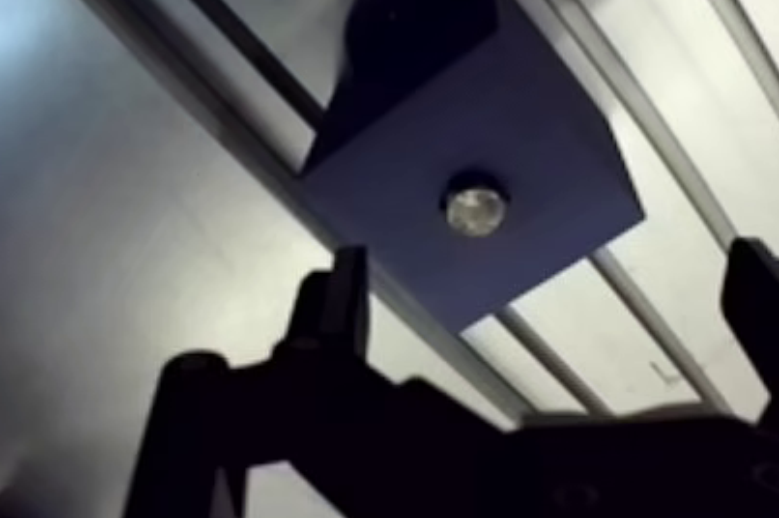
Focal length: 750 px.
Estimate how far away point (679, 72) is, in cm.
26.4
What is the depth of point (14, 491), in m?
0.412
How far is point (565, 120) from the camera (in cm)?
20.3
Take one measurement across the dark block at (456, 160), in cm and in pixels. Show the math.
Real size ≈ 11.1 cm
Edge pixels: (356, 5), (535, 282)
Size in pixels = sqrt((535 - 356)^2 + (282 - 5)^2) = 330 px
